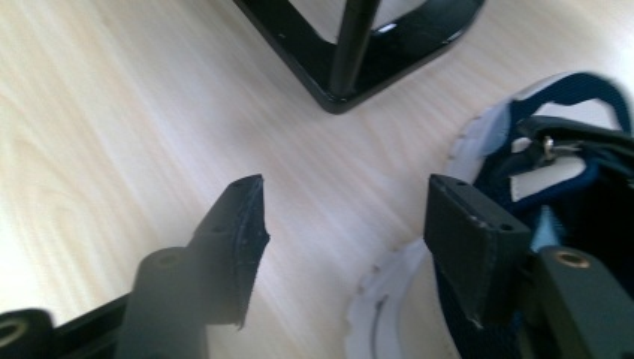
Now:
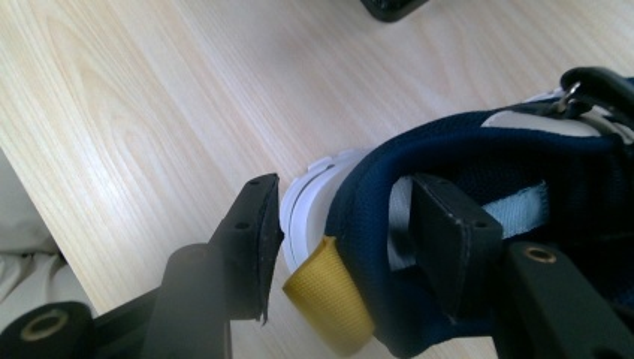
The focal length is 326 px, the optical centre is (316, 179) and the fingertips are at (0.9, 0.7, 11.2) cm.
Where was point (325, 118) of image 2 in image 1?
[280, 196]
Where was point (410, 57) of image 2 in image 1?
[357, 143]
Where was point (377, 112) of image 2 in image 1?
[331, 191]
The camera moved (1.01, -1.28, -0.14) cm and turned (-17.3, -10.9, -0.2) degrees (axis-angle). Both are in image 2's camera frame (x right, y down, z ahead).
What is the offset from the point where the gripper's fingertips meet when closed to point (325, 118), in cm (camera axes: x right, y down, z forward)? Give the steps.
Same point in image 1: (280, 196)
Lens distortion: small
Without the rotation = (280, 196) rotated by (17.3, 10.9, 0.2) degrees = (343, 96)
Disparity in y = 96 - 118 = -22 px
Pixels from centre = 96 - 179 = -83 px
Depth = (focal length * move down - pixels from centre * move ahead) / disparity = (326 * (-1.28) - (-83) * (-0.14)) / (-22) = (-417.28 - 11.62) / (-22) = -428.9 / (-22) = 19.5 cm
Right of the camera = (x - centre x) * depth / focal length = (325 - 316) * 19.5 / 326 = 0.5 cm
Down from the camera = (y - centre y) * depth / focal length = (118 - 179) * 19.5 / 326 = -3.6 cm
From the fingertips = (right, down, depth) - fingertips = (0.5, -3.6, 19.5) - (0.9, 0.7, 11.2) = (-0.4, -4.3, 8.3) cm
Would closing now pinch that exact spot? no
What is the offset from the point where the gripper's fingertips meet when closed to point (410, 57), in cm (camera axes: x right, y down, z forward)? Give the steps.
Same point in image 1: (357, 143)
Lens distortion: small
Without the rotation = (357, 143) rotated by (17.3, 10.9, 0.2) degrees = (430, 32)
Disparity in y = 32 - 57 = -25 px
Pixels from centre = 32 - 179 = -147 px
Depth = (focal length * move down - pixels from centre * move ahead) / disparity = (326 * (-1.28) - (-147) * (-0.14)) / (-25) = (-417.28 - 20.58) / (-25) = -437.86 / (-25) = 17.5 cm
Right of the camera = (x - centre x) * depth / focal length = (410 - 316) * 17.5 / 326 = 5.0 cm
Down from the camera = (y - centre y) * depth / focal length = (57 - 179) * 17.5 / 326 = -6.5 cm
From the fingertips = (right, down, depth) - fingertips = (5.0, -6.5, 17.5) - (0.9, 0.7, 11.2) = (4.1, -7.2, 6.3) cm
Would closing now pinch that exact spot? no
